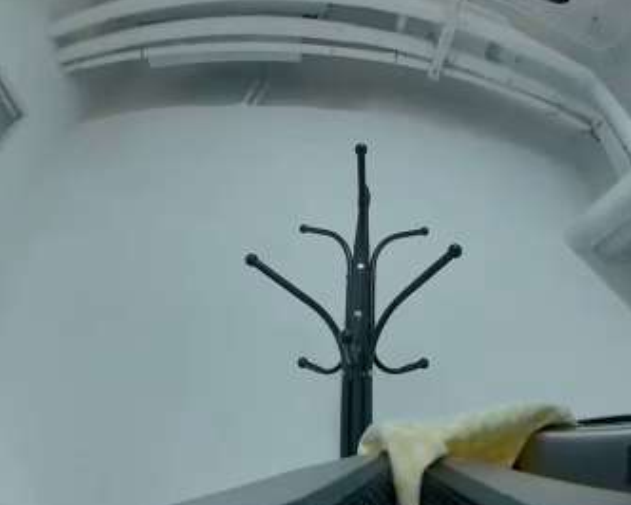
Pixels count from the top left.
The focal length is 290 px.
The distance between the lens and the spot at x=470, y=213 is 110.5 centimetres.
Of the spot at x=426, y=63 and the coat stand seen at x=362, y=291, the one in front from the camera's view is the coat stand seen at x=362, y=291.
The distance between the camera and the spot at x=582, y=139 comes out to 131.1 centimetres.
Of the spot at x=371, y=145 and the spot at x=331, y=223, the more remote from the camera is the spot at x=371, y=145.
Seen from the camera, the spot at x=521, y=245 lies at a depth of 101.3 centimetres.
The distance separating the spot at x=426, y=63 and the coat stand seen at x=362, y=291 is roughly 130.6 centimetres.
